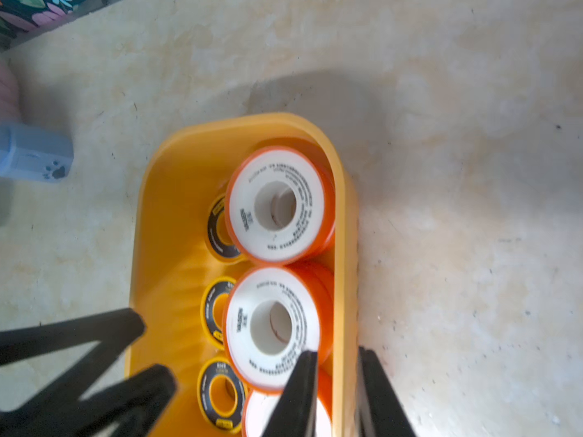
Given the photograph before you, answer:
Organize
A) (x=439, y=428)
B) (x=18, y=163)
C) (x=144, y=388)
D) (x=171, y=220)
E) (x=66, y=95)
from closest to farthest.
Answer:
(x=144, y=388), (x=439, y=428), (x=171, y=220), (x=18, y=163), (x=66, y=95)

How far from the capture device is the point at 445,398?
0.561 ft

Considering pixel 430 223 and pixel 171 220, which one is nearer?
pixel 430 223

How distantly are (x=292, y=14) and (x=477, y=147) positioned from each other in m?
0.193

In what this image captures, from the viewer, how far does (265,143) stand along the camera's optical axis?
0.192 m

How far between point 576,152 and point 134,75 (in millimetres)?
424

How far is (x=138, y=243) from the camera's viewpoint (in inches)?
8.46

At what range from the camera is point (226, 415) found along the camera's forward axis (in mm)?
226

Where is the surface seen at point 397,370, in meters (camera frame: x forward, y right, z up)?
(0.186, 0.074, -0.098)

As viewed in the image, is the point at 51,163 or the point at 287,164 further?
the point at 51,163

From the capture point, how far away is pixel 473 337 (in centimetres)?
16.5

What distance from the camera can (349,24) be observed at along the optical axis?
217mm

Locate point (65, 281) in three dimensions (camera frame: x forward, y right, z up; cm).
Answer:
(38.3, -27.7, -7.2)

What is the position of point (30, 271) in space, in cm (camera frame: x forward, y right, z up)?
(42.3, -34.8, -6.6)

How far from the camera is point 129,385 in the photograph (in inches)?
5.28

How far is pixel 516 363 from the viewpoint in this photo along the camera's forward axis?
6.02 inches

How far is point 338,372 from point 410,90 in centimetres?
18.0

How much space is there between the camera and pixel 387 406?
0.222ft

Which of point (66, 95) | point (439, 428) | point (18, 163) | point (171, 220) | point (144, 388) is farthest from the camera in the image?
point (66, 95)

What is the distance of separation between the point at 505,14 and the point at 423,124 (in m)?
0.083

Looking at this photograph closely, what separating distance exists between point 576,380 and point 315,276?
0.158 meters

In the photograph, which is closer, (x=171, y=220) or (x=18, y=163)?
(x=171, y=220)

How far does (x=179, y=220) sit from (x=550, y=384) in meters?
0.271
